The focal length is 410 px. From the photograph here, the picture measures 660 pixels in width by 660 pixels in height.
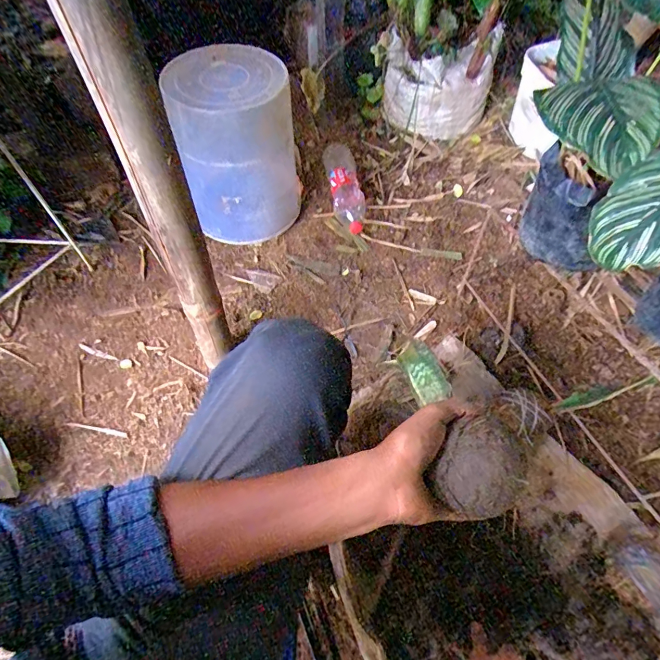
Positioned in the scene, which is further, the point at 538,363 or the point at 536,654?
the point at 538,363

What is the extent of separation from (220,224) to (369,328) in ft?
1.532

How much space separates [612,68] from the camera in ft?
1.594

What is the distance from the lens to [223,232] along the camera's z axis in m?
1.070

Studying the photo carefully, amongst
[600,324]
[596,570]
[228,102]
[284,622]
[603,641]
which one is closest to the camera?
[284,622]

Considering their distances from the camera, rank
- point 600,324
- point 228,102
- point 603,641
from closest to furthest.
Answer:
point 603,641 → point 228,102 → point 600,324

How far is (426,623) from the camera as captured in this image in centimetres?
63.5

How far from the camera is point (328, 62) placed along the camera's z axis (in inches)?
42.83

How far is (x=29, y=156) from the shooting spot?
1.076 metres

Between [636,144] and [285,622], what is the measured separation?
60.5cm

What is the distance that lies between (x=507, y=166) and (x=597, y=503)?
928 millimetres

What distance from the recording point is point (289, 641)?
413 mm

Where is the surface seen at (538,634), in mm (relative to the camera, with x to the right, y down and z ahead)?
(310, 453, 616)

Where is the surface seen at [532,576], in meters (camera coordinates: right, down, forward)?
(0.325, 0.397, 0.666)

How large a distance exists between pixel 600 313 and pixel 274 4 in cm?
142.0

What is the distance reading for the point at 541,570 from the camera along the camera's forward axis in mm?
674

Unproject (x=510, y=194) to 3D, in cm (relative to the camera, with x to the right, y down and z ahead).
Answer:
(49.0, -36.6, 112.3)

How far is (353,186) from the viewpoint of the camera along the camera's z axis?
113.2 centimetres

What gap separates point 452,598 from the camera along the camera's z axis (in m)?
0.652

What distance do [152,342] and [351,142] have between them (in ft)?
2.825

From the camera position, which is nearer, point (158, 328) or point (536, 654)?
point (536, 654)

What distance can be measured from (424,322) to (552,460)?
0.370m
